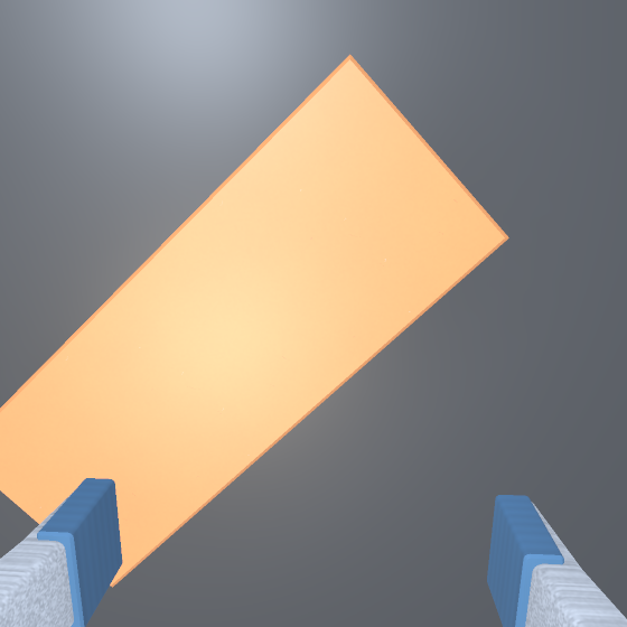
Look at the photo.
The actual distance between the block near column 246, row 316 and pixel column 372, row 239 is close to 3 cm.
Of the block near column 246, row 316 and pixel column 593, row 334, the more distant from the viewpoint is pixel column 593, row 334.
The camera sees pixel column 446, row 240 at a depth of 12 cm.
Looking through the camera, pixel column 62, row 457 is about 13 cm away.
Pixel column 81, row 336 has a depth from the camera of 12 cm.
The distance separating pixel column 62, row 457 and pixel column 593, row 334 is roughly 15 cm.
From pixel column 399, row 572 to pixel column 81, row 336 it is 13 cm.
